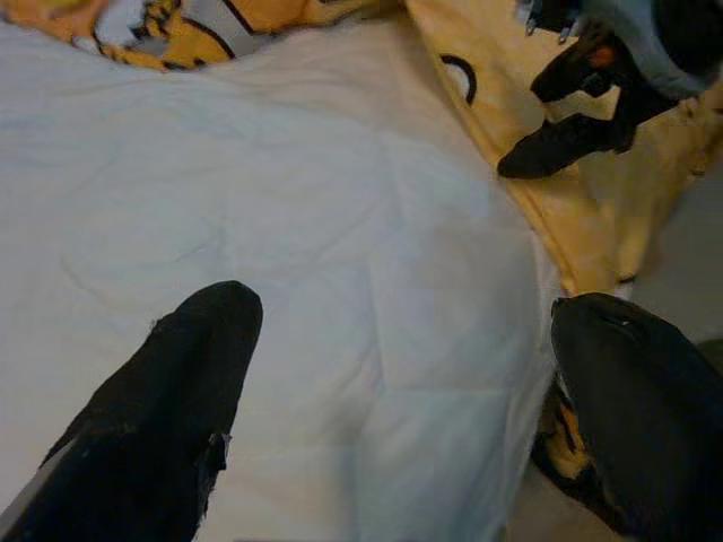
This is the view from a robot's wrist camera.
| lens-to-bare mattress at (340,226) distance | 12.4 inches |
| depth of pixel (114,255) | 12.5 inches |
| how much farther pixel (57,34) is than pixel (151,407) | 16.3 inches |
